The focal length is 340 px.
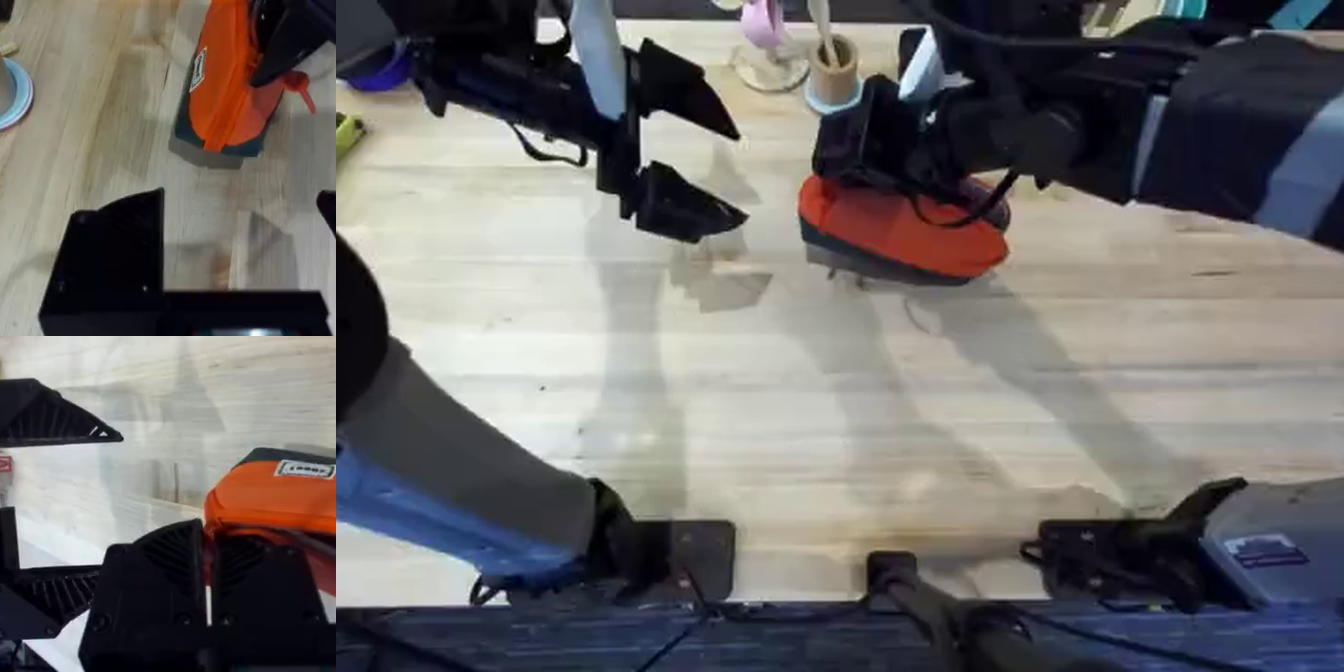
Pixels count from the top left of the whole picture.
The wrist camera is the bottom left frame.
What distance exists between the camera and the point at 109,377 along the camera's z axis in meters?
0.450

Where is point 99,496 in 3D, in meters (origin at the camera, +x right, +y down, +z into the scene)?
(-0.096, -0.010, 0.496)

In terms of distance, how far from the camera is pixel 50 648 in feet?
2.183

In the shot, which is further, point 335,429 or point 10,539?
point 10,539

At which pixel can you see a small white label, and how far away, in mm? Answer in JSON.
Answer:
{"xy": [307, 470], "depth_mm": 215}

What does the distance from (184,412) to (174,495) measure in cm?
9.4

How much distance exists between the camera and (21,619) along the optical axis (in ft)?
0.807

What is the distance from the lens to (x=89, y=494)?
0.515 m

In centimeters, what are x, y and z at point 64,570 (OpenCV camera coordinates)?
(-7.5, 4.9, 26.0)

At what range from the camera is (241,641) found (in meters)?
0.098

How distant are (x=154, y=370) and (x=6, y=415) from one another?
0.667 feet

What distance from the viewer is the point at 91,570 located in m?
0.259

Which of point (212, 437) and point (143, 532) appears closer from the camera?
point (212, 437)

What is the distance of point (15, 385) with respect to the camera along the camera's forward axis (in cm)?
23.5

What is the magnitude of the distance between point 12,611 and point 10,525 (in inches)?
2.79

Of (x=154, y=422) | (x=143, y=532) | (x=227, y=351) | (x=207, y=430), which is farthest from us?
(x=143, y=532)

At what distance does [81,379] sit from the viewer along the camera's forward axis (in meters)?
0.493

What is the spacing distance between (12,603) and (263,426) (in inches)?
9.65
